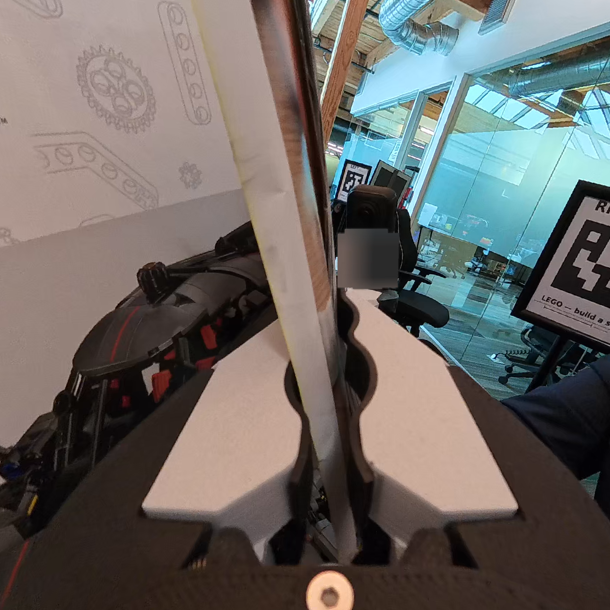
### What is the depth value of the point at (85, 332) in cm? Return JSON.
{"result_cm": 15.8}

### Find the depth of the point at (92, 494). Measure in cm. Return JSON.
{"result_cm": 6.6}

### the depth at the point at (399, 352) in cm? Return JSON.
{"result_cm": 9.7}

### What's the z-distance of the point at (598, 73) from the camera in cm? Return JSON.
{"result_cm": 244.7}

